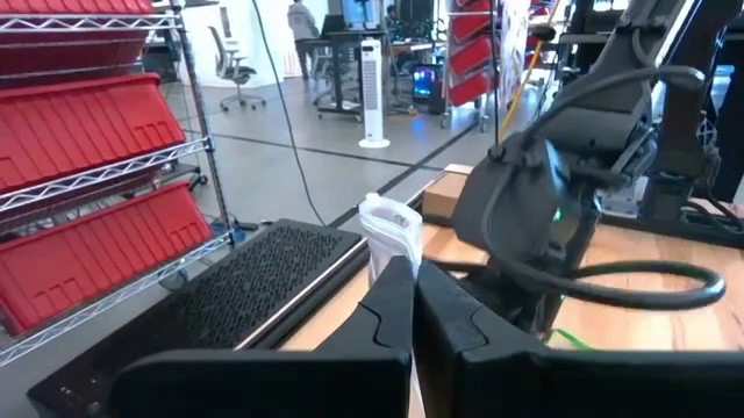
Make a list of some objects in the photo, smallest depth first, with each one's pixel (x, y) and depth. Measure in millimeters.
- cardboard box: [440, 199]; 627 mm
- black perforated panel: [224, 304]; 694 mm
- metal wire shelf: [28, 23]; 744 mm
- metal wire shelf: [9, 201]; 776 mm
- red plastic bin: [48, 132]; 860 mm
- red plastic bin: [44, 275]; 916 mm
- white tower fan: [371, 49]; 3199 mm
- red plastic bin: [463, 28]; 3428 mm
- red plastic bin: [478, 52]; 3464 mm
- red plastic bin: [479, 84]; 3549 mm
- black desk: [335, 41]; 3902 mm
- office chair: [229, 66]; 5269 mm

